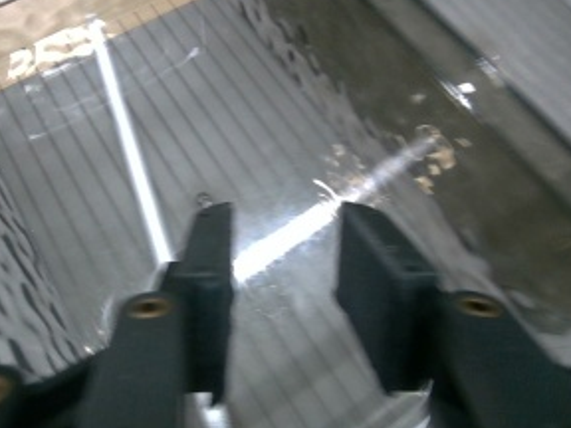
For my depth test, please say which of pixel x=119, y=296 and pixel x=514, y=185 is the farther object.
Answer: Pixel x=119, y=296
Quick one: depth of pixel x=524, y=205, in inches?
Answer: 6 inches
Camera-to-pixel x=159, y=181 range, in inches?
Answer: 8 inches
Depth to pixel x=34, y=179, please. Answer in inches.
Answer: 7 inches
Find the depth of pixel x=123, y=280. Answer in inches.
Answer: 7 inches
